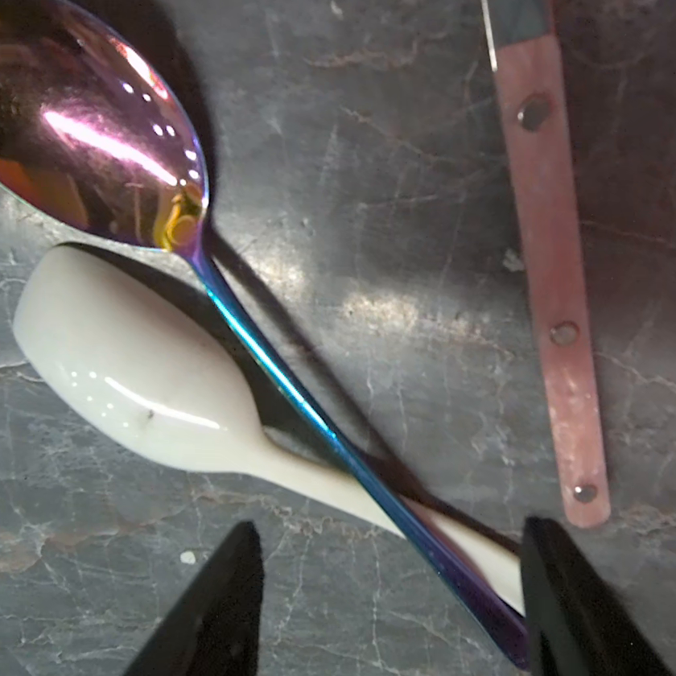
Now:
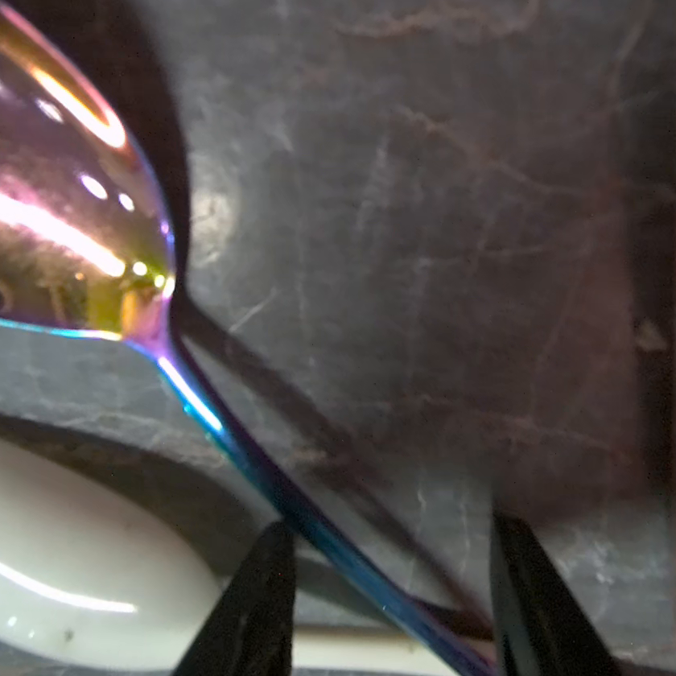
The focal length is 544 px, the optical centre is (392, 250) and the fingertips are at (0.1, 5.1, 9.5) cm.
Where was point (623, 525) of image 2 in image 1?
[515, 412]
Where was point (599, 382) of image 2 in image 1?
[482, 294]
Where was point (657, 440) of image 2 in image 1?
[528, 341]
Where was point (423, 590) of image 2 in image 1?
[376, 462]
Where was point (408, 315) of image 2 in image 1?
[354, 242]
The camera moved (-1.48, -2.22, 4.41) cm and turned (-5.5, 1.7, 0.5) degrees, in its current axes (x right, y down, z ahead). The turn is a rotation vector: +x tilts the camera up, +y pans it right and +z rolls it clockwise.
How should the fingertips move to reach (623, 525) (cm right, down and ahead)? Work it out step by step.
Match in image 1: (515, 412)
Lens distortion: small
With the camera's turn undone = (515, 412) rotated by (5.5, -1.7, -0.5) degrees = (497, 355)
Shift in y = 355 - 525 = -170 px
Pixels from centre = 355 - 250 = 105 px
Depth = (focal length * move down - pixels from centre * move ahead) / shift = (544 * (-2.22) - 105 * 4.41) / (-170) = (-1207.68 - 463.05) / (-170) = -1670.73 / (-170) = 9.8 cm
Right of the camera ≈ 4.2 cm
Down from the camera ≈ 4.6 cm
From the fingertips = (right, down, depth) - fingertips = (4.2, 4.6, 9.8) - (0.1, 5.1, 9.5) = (4.1, -0.5, 0.3) cm
Would closing now pinch that exact spot? maybe
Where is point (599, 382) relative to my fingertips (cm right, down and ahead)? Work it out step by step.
Match in image 1: (482, 294)
Lens distortion: small
With the camera's turn undone = (482, 294) rotated by (5.5, -1.7, -0.5) degrees = (465, 241)
Shift in y = 241 - 382 = -141 px
Pixels from centre = 241 - 250 = -9 px
Depth = (focal length * move down - pixels from centre * move ahead) / shift = (544 * (-2.22) - (-9) * 4.41) / (-141) = (-1207.68 - (-39.69)) / (-141) = -1167.99 / (-141) = 8.3 cm
Right of the camera = (x - centre x) * depth / focal length = (599 - 392) * 8.3 / 544 = 3.2 cm
Down from the camera = (y - centre y) * depth / focal length = (382 - 250) * 8.3 / 544 = 2.0 cm
From the fingertips = (right, down, depth) - fingertips = (3.2, 2.0, 8.3) - (0.1, 5.1, 9.5) = (3.1, -3.1, -1.2) cm
Would closing now pinch that exact spot? no
